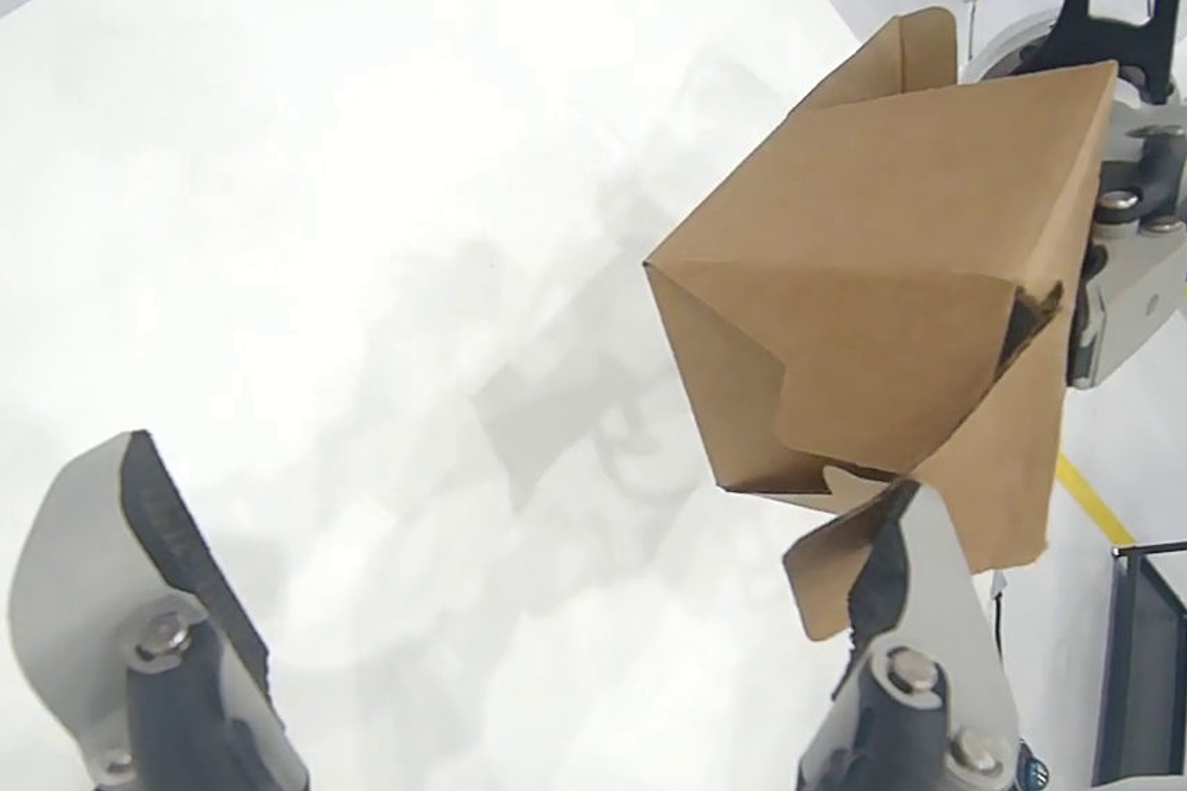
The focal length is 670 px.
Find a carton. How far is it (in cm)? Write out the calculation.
Location: (870, 295)
Opposite edges: (653, 289), (1066, 352)
Size in the image = √((1066 - 653)² + (352 - 289)²) = 418 px
True size ≈ 8.2 cm
Distance = focal length × true size / size in the image = 670 × 8.2 / 418 = 13.1 cm
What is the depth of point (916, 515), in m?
0.11
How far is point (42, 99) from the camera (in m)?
0.21
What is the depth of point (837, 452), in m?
0.15
